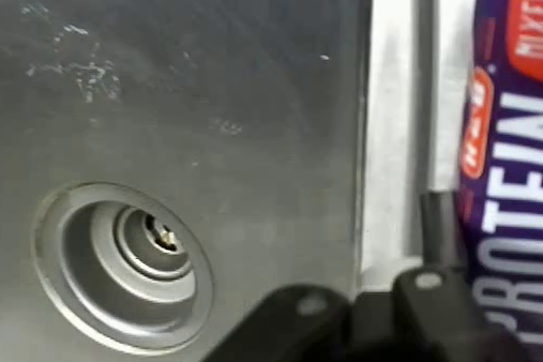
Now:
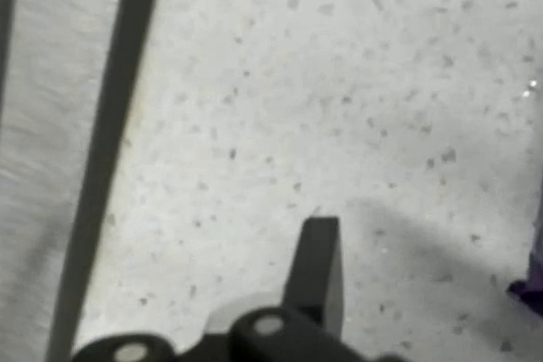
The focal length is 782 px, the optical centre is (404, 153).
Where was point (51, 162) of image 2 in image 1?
hidden
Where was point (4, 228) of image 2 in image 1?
hidden
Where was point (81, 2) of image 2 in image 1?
hidden
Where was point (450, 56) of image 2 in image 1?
out of view
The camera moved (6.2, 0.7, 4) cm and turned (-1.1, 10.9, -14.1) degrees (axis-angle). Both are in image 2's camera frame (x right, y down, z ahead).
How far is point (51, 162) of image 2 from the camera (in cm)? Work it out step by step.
Same point in image 1: hidden, so can't triangulate
Depth by eye ≈ 19.0 cm
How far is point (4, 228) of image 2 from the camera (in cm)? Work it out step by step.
Same point in image 1: hidden, so can't triangulate
Depth by eye ≈ 20.0 cm
